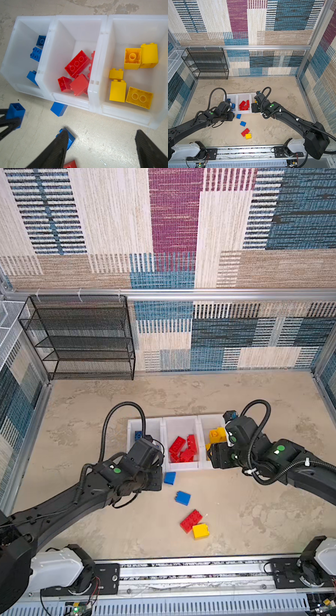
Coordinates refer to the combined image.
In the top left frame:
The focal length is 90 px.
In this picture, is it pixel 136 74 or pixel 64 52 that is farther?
pixel 64 52

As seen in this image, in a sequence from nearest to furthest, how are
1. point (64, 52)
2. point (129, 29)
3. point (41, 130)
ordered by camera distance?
point (129, 29), point (64, 52), point (41, 130)

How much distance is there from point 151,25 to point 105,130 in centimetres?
22.6

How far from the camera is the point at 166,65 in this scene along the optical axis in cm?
13.0

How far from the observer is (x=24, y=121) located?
326 millimetres

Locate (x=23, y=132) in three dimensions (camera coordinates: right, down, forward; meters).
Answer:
(-0.174, 0.133, 0.322)

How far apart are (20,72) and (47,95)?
0.390ft

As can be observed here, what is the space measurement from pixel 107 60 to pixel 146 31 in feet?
0.304

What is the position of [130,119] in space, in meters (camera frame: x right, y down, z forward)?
(0.090, 0.066, 0.171)

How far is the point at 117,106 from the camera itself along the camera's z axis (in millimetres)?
182

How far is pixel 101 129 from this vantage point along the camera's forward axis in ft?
0.747

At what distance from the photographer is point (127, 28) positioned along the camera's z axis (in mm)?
174

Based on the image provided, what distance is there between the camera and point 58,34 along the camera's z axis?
22.7cm

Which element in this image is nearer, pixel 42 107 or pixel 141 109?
pixel 141 109

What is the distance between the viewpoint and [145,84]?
0.194m

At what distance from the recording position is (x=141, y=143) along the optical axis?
75mm

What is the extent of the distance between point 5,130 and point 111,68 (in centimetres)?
24.0

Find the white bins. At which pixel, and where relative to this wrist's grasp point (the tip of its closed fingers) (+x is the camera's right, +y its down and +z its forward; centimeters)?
[79,17], offset (-2.4, -17.7, 10.6)
